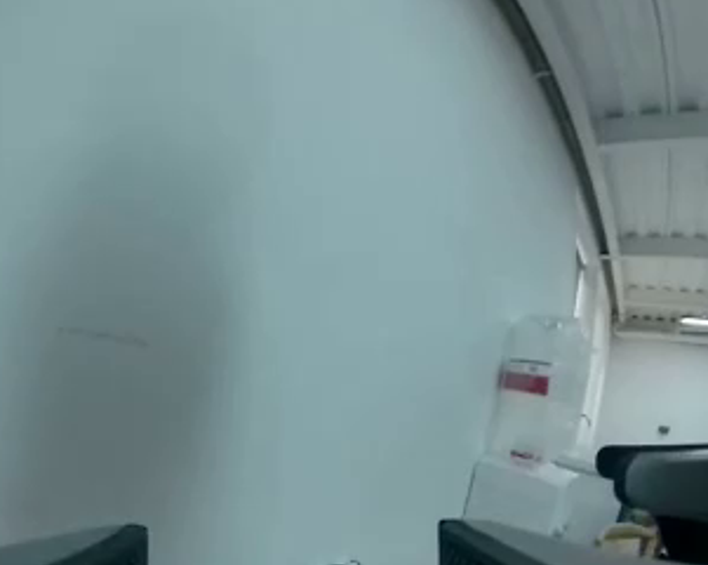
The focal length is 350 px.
Could you figure out which of the spot at (226, 408) and the spot at (560, 283) is farther away?
The spot at (560, 283)

Could you figure out which of the spot at (304, 554) and the spot at (27, 255) is farther away?
The spot at (304, 554)

Could you figure out which of the spot at (29, 377) and the spot at (598, 220) is farther away?
The spot at (598, 220)

Give me the range from the camera to the spot at (455, 69).
100.7 centimeters

